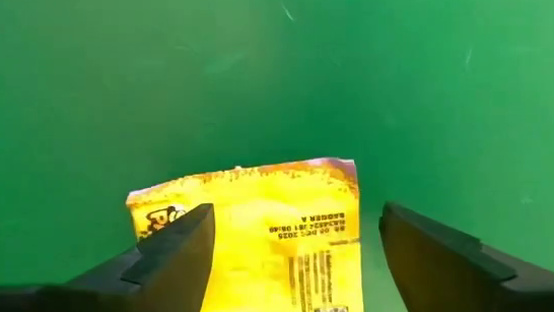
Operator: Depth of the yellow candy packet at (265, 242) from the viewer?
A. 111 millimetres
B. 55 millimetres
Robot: A
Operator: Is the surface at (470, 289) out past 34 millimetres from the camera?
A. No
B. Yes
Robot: B
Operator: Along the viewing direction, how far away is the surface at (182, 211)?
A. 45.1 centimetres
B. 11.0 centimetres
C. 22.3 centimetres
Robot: B
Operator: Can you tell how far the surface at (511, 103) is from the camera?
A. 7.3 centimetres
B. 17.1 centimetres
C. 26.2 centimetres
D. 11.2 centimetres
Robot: D
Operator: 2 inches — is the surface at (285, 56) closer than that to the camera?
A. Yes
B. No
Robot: B
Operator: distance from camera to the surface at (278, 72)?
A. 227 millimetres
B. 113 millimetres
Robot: B
